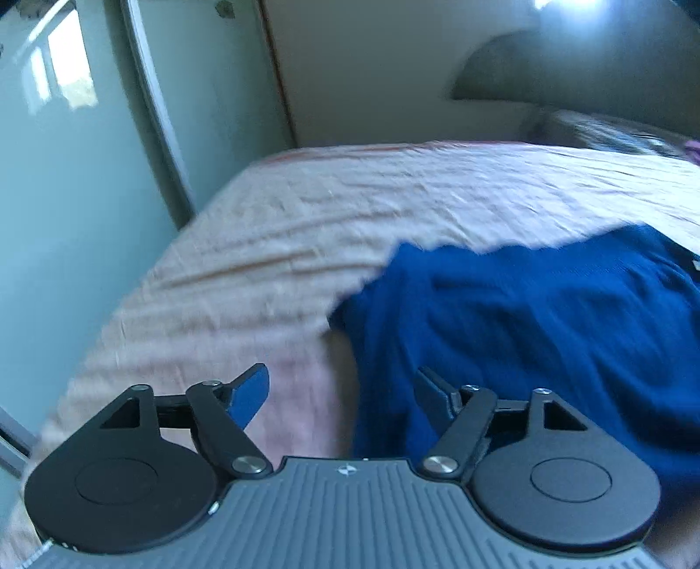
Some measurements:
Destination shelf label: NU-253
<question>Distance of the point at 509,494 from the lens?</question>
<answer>From the lens, the point at 509,494 is about 4.7 cm away.</answer>
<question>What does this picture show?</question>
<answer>A black gripper is in front of a blue piece of clothing or cloth lying on a bed with a pale, wrinkled sheet, beside glossy pale blue-green panels.</answer>
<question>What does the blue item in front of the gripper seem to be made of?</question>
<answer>It seems to be made of soft fabric.</answer>
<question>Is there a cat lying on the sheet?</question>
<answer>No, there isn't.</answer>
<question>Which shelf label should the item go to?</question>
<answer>NU-253</answer>
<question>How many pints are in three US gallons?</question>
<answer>There are 24 US pints in three US gallons.</answer>
